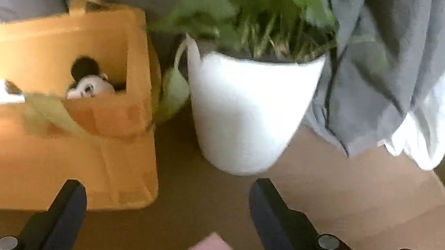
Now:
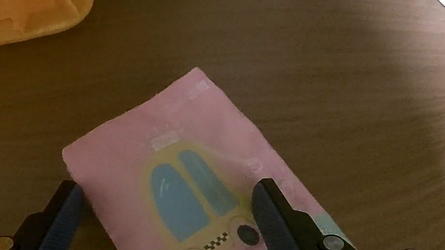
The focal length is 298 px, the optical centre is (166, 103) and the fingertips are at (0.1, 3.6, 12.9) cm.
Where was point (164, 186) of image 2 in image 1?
out of view
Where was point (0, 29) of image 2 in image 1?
[100, 198]
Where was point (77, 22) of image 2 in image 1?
[151, 202]
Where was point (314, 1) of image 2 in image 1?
[293, 173]
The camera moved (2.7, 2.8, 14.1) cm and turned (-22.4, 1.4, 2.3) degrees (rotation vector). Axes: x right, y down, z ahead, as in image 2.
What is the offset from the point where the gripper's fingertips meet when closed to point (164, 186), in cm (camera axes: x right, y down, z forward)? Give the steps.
Same point in image 1: out of view, so can't triangulate
Depth: about 11.6 cm
Right of the camera = (x - centre x) * depth / focal length = (164 - 166) * 11.6 / 298 = -0.1 cm
Down from the camera = (y - centre y) * depth / focal length = (186 - 103) * 11.6 / 298 = 3.2 cm
Offset = (right, down, depth) - fingertips = (-0.1, 3.2, 11.6) - (0.1, 3.6, 12.9) = (-0.2, -0.4, -1.3) cm
Between the fingers? yes
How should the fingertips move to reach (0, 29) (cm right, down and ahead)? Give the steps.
Same point in image 1: (100, 198)
Lens distortion: too large to triangulate
Depth: about 15.4 cm
Right of the camera: about -9.9 cm
Down from the camera: about -4.4 cm
Offset = (right, down, depth) - fingertips = (-9.9, -4.4, 15.4) - (0.1, 3.6, 12.9) = (-10.0, -8.0, 2.5) cm
Between the fingers? no
